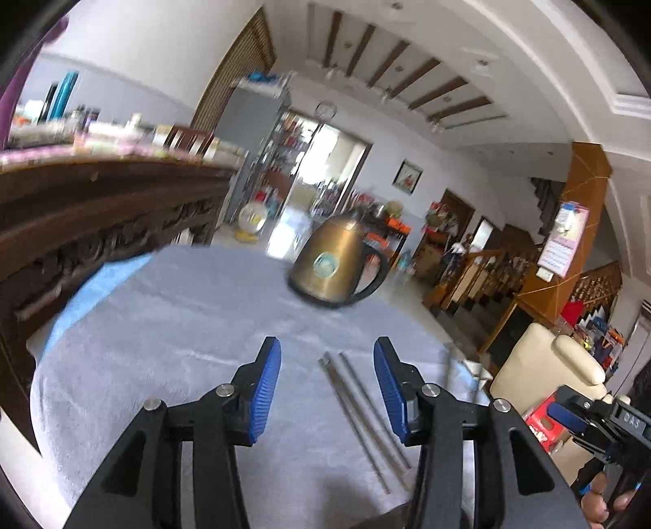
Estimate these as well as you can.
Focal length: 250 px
[request] Would turning the camera left reduce the error in centring the grey cloth at x=175, y=331?
[reply] yes
[request] Reading the photo left to right like a line of English text, do you come to the grey cloth at x=175, y=331 before or after the photo's centre?
[reply] before
